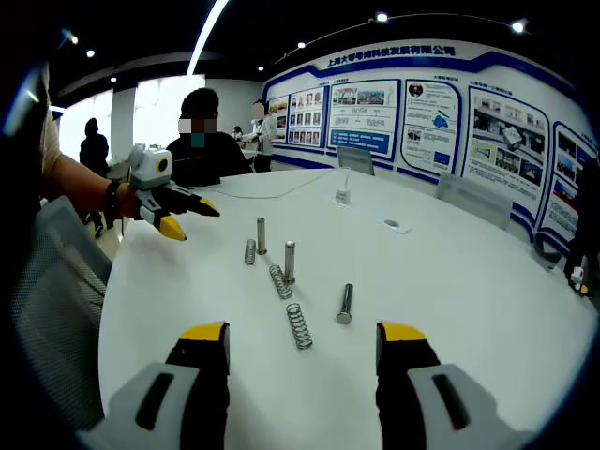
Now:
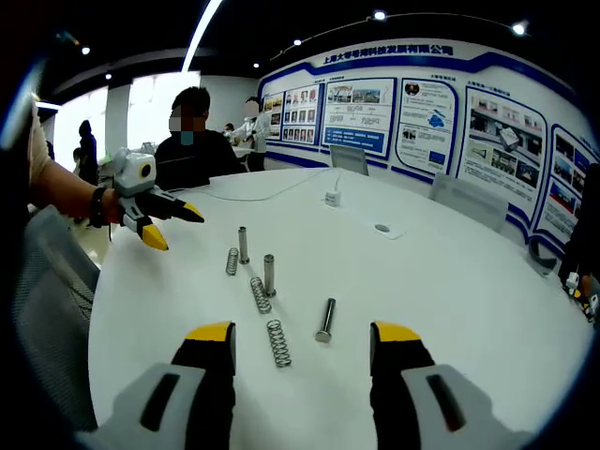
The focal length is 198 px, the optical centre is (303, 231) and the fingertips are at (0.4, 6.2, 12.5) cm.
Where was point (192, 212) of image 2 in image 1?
[208, 206]
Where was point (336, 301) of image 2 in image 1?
[353, 287]
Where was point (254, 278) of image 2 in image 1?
[274, 266]
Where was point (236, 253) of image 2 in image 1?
[254, 244]
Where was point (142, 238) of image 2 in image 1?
[159, 229]
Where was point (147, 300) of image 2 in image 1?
[162, 290]
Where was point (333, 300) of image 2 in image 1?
[350, 285]
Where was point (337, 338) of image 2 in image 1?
[356, 321]
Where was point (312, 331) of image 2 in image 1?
[332, 314]
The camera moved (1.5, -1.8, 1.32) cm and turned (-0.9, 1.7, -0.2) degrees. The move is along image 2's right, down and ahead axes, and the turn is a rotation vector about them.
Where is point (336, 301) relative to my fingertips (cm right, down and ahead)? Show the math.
Same point in image 1: (353, 287)
Lens distortion: small
Corrected for the turn = (353, 287) rotated by (0.9, -1.7, 0.2) degrees = (346, 283)
Shift in y = 283 − 301 = -18 px
Pixels from centre = 283 − 231 = 52 px
Depth = (focal length × move down − pixels from centre × move ahead) / shift = (198 × (-1.8) − 52 × 1.32) / (-18) = (-356.4 − 68.64) / (-18) = -425.04 / (-18) = 23.6 cm
Right of the camera ≈ 4.1 cm
Down from the camera ≈ 8.8 cm
From the fingertips = (right, down, depth) − fingertips = (4.1, 8.8, 23.6) − (0.4, 6.2, 12.5) = (3.7, 2.6, 11.1) cm
If I closed now, would that point be between the fingertips? no
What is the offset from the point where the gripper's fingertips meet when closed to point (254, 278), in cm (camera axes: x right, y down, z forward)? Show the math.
Same point in image 1: (274, 266)
Lens distortion: too large to triangulate
Depth by eye ≈ 24.4 cm
Right of the camera ≈ -6.3 cm
Down from the camera ≈ 6.1 cm
From the fingertips = (right, down, depth) − fingertips = (-6.3, 6.1, 24.4) − (0.4, 6.2, 12.5) = (-6.7, -0.1, 11.9) cm
If I closed now, would that point be between the fingertips? no
